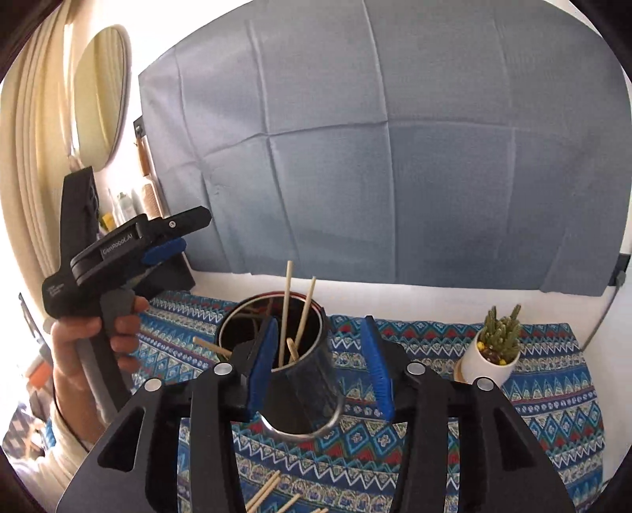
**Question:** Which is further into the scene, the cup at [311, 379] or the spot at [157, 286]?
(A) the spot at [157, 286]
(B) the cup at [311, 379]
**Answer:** A

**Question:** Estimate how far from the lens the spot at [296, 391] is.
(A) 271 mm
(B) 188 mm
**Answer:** B

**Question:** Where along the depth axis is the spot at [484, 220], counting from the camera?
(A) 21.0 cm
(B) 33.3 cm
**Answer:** B

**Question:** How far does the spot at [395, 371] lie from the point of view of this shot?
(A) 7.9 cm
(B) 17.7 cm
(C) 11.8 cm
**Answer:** A

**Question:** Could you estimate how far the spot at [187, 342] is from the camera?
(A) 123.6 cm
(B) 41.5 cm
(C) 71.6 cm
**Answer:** B

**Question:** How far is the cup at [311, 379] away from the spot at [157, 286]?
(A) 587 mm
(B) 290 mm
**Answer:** A

